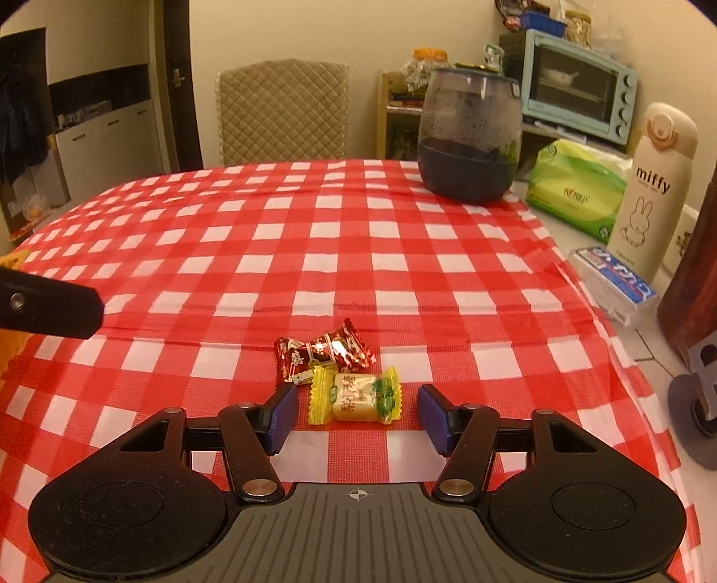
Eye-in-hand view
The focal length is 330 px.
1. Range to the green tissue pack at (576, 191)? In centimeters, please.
33.8 cm
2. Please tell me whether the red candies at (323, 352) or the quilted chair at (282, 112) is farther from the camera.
the quilted chair
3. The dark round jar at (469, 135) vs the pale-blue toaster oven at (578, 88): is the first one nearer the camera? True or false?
true
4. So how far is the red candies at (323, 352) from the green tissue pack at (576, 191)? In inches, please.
14.8 in
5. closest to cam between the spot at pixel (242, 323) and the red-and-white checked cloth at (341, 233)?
the spot at pixel (242, 323)
